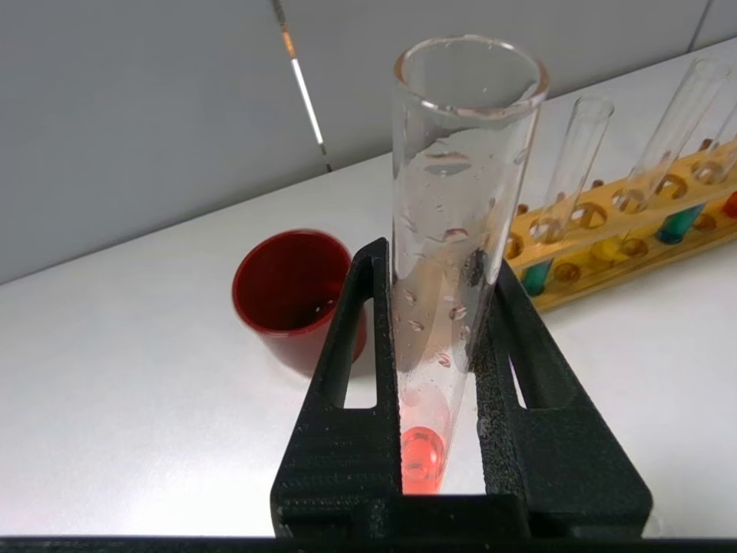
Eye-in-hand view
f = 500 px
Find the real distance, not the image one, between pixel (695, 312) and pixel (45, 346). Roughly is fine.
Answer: roughly 54 cm
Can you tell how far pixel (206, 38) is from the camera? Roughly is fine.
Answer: roughly 37 cm
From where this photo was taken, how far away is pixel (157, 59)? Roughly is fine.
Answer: roughly 37 cm
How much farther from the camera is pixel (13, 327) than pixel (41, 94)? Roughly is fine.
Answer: roughly 9 cm
